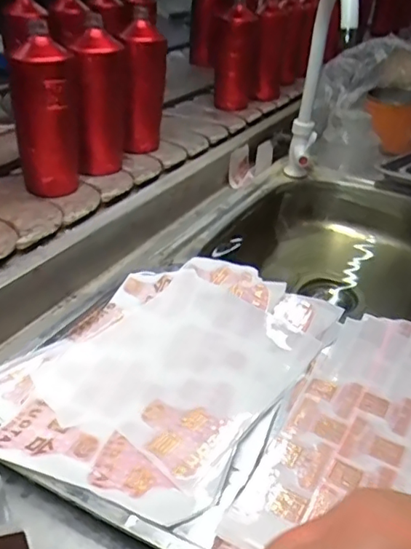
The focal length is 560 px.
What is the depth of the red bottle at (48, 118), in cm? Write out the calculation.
Endpoints: (38, 19), (50, 197)
True size ≈ 23.3 cm
Size in pixels = √((50 - 38)² + (197 - 19)²) = 178 px
Depth = focal length × true size / size in pixels = 560 × 23.3 / 178 = 73.3 cm
